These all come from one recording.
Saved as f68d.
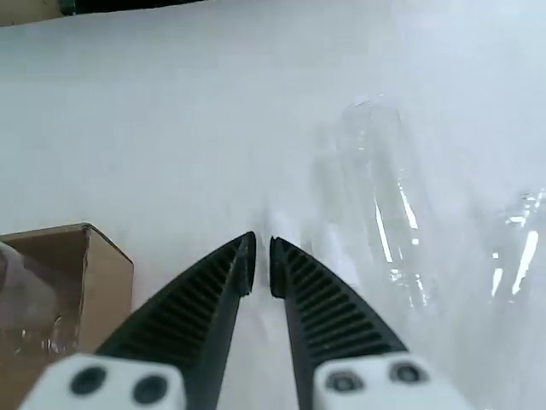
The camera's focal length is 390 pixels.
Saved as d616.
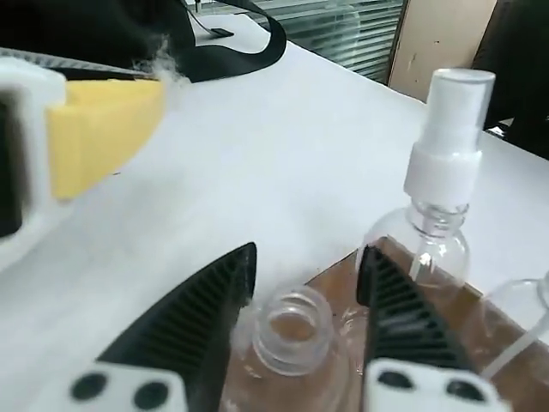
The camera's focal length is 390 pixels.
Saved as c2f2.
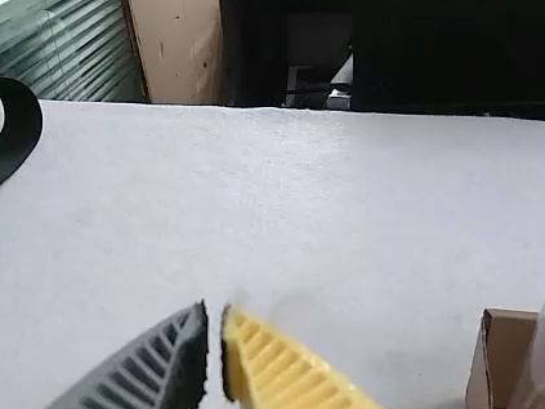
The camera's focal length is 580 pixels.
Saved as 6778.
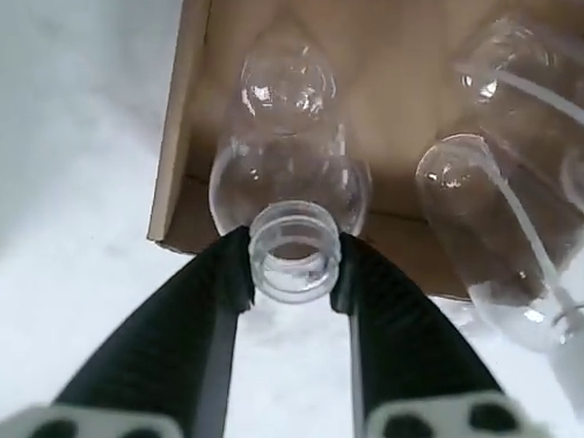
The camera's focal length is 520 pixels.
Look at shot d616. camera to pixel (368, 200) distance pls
Around 32.4 centimetres

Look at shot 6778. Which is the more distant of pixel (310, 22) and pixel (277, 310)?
Pixel (277, 310)

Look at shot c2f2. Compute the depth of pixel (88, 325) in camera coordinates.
Around 25.1 centimetres

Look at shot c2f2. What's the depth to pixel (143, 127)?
Around 35.7 centimetres

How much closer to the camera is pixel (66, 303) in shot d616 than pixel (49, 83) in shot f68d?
9.4 centimetres

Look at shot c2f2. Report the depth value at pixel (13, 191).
Around 31.1 centimetres

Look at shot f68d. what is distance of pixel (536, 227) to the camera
Around 20.7 centimetres

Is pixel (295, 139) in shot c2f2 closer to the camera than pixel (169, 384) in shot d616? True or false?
False

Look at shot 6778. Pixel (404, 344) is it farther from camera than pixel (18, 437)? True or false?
True

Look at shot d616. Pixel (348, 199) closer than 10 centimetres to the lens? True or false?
False

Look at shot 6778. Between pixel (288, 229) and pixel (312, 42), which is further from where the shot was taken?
Pixel (312, 42)

